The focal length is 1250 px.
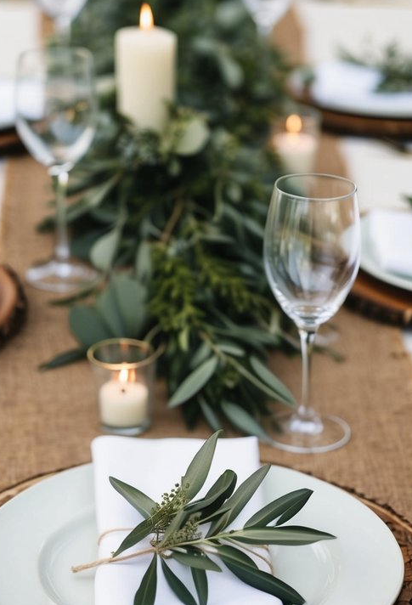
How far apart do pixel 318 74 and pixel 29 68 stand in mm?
681

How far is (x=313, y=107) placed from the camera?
1.90 meters

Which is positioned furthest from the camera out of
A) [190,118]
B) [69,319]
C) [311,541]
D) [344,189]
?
[190,118]

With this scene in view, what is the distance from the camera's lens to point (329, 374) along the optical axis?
1249 mm

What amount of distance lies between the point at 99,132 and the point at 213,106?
298 millimetres

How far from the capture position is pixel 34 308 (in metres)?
1.35

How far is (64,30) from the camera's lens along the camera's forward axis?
2144 mm

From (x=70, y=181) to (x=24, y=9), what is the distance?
103 cm

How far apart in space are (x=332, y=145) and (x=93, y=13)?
0.61m

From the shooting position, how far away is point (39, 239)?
1526 mm

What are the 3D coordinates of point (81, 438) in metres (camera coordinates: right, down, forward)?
(-0.11, 0.12, 1.12)

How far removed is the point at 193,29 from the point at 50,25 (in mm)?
418

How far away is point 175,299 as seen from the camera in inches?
48.6

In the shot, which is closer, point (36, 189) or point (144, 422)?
point (144, 422)

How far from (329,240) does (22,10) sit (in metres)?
1.60

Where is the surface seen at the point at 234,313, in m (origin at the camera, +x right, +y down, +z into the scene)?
(0.03, 0.01, 1.26)

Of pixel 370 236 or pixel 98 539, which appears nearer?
pixel 98 539

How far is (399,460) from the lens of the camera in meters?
1.10

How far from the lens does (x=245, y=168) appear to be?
1530 millimetres

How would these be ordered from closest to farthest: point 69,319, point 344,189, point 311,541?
point 311,541 → point 344,189 → point 69,319

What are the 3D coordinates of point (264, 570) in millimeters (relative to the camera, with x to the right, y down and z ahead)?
(39, 179, 847)

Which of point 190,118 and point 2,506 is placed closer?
point 2,506

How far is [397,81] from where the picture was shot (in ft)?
6.24
